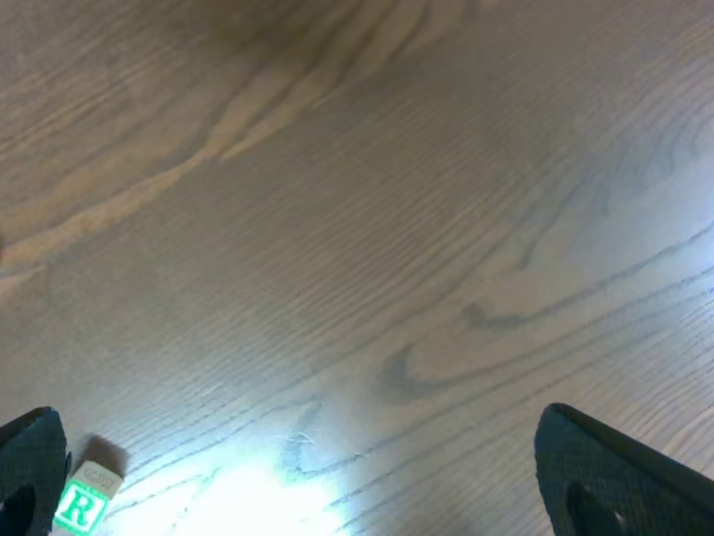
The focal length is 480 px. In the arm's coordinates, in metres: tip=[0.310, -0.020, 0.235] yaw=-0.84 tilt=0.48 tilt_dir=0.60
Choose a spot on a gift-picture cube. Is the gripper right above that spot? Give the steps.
Gift-picture cube: at (94, 484)
Spot straight below the gripper: (269, 332)
Gap right in the image ≈ -0.112 m
Gap up in the image ≈ -0.096 m
Image right, in the arm's axes = (cos(yaw), sin(yaw)) = (cos(-0.84), sin(-0.84)) = (0.667, -0.745)
Image up, in the arm's axes = (-sin(yaw), cos(yaw)) = (0.745, 0.667)
Move = gap right × image right + gap up × image up = -0.112 × (0.667, -0.745) + (-0.096) × (0.745, 0.667) = (-0.146, 0.019) m
Target = tip + move = (0.310, -0.020) + (-0.146, 0.019) = (0.164, -0.001) m
Distance to move = √((-0.146)² + 0.019²) = 0.147 m
Lined up (within 0.02 m)? 0.147 ≥ 0.02, so no
